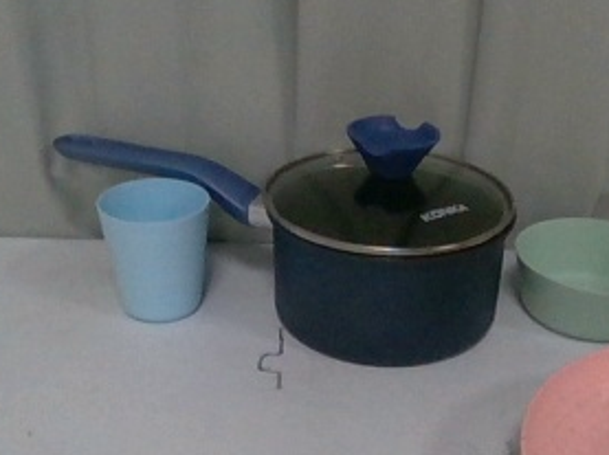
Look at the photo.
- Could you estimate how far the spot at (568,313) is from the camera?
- Its depth is about 601 mm.
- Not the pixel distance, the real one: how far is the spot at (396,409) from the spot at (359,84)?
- The distance is about 242 mm.
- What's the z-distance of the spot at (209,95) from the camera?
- That's 653 mm.
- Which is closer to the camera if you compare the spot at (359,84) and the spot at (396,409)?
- Looks like the spot at (396,409).
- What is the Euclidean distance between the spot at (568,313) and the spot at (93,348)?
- Just about 325 mm.
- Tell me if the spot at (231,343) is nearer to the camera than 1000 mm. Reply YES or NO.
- YES.
